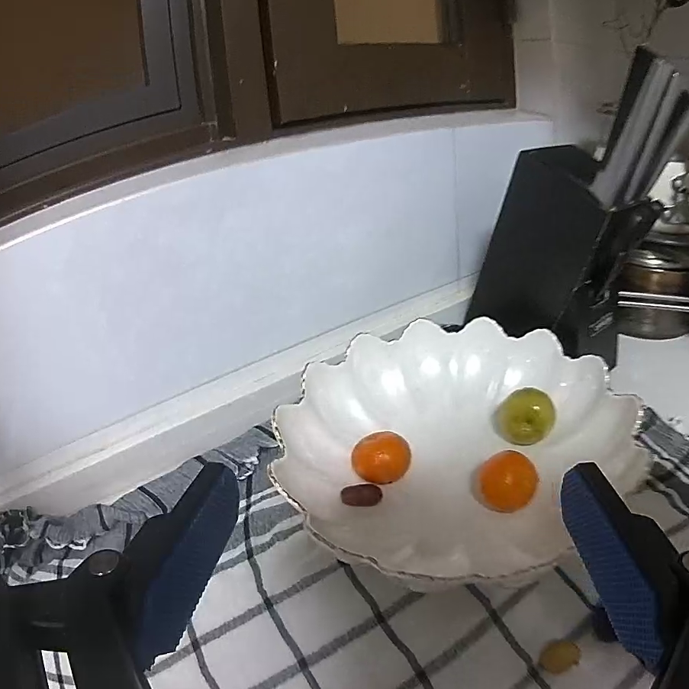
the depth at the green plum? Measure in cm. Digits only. 37.4
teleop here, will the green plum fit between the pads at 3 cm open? no
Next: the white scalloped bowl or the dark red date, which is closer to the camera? dark red date
